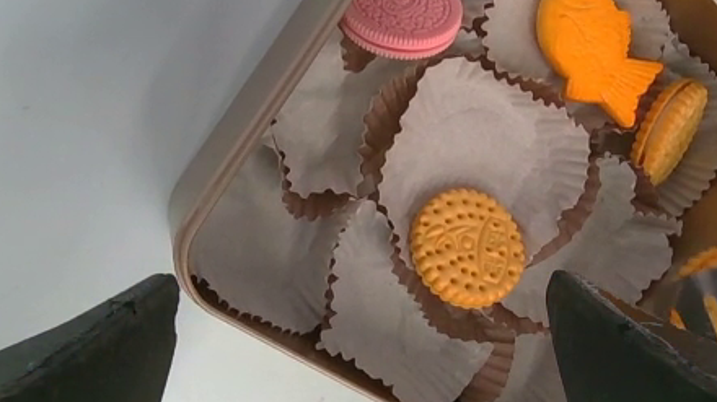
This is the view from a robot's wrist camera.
If you slide a sheet of paper down over the printed photo from its top edge, which of the pale paper cup at (375, 327) or the pink cookie at (404, 12) gets hidden first? The pink cookie
Which direction, right or left, do you sweep the round orange biscuit at (466, 240) to get it farther from the gripper, as the camera sees it? Right
In OpenGL-style texture coordinates with v = 0 at the bottom of the image, which has the greater v, the round orange biscuit at (466, 240) or the pink cookie at (404, 12)? The pink cookie
